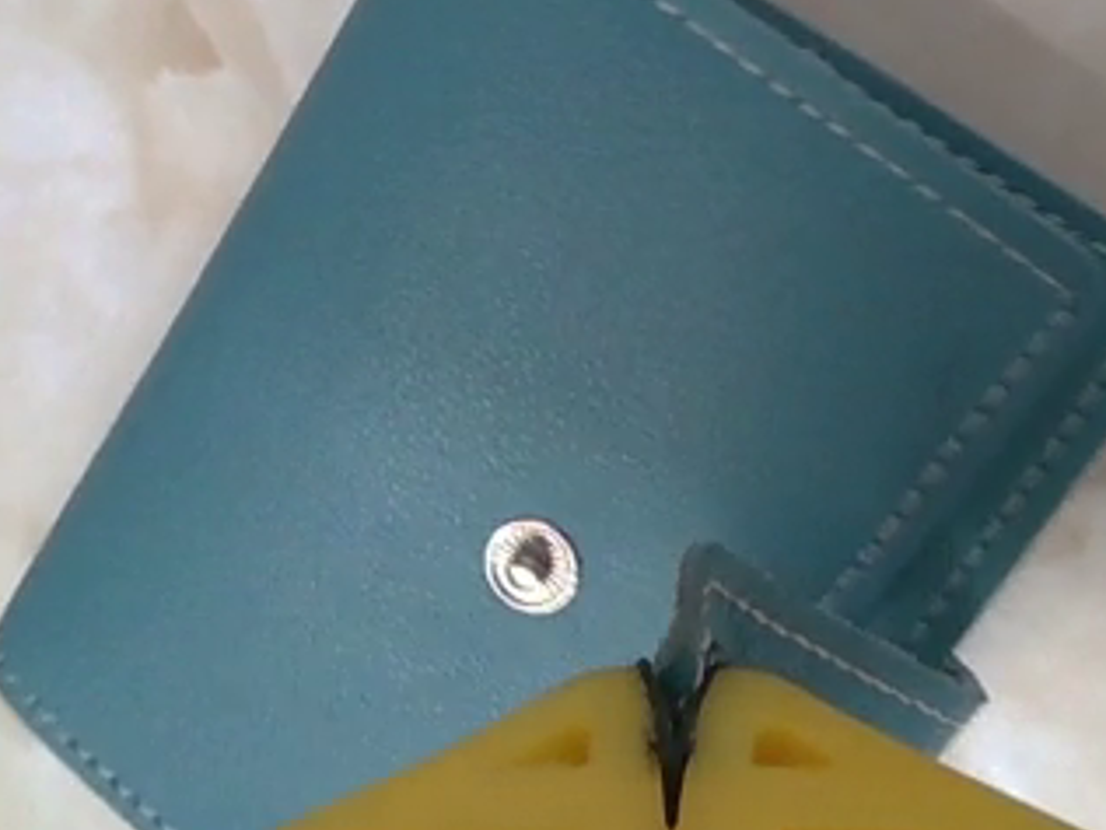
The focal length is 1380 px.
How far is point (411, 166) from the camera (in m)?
0.124
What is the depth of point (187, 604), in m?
0.133
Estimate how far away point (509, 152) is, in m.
0.122
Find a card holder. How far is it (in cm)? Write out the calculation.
Position in the image: (603, 302)
Opposite edges: (206, 269), (970, 711)
Size in the image = √((970 - 206)² + (711 - 269)²) = 883 px
True size ≈ 8.0 cm
Depth = focal length · true size / size in the image = 1380 · 8.0 / 883 = 12.5 cm
